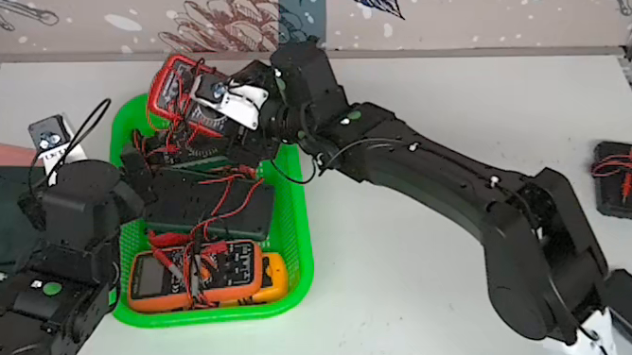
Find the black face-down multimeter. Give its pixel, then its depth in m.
(219, 200), 0.918 m
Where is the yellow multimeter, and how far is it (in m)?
(273, 288), 0.893 m
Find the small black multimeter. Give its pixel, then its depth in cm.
(620, 168), 101.8 cm
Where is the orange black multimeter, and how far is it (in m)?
(203, 273), 0.865 m
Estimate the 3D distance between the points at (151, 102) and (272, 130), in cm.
17.3
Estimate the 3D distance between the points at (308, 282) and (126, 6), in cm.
61.1
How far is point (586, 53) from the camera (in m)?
1.250
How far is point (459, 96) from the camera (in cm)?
118.1
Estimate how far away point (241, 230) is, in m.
0.910
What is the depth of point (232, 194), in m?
0.930
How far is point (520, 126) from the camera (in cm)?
113.2
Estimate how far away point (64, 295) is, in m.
0.590
